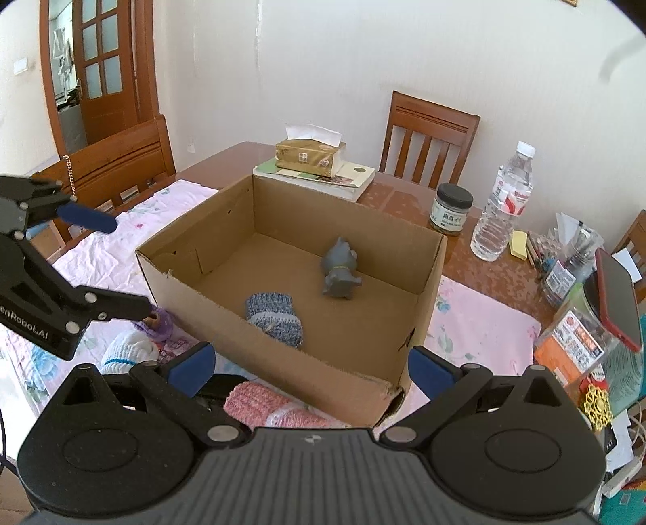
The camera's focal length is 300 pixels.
Q: From the camera, how far is point [287, 353]? Answer in a sentence.
A: The z-distance from the camera to point [287, 353] is 221 millimeters.
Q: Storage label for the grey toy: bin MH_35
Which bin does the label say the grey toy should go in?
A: bin MH_35
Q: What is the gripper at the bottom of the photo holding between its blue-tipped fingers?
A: It isn't holding anything; its fingers are apart.
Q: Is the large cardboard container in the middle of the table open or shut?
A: It is open at the top.
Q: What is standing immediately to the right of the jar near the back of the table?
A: a clear plastic bottle
